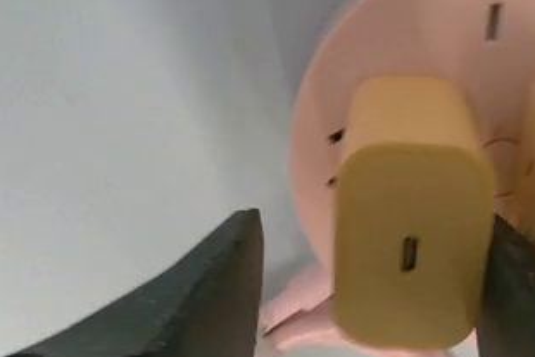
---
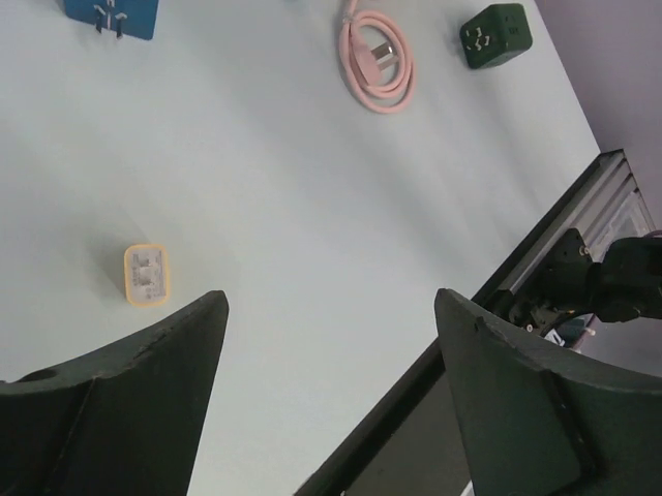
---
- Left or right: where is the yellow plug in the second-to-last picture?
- right
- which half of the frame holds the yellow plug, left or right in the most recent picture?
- left
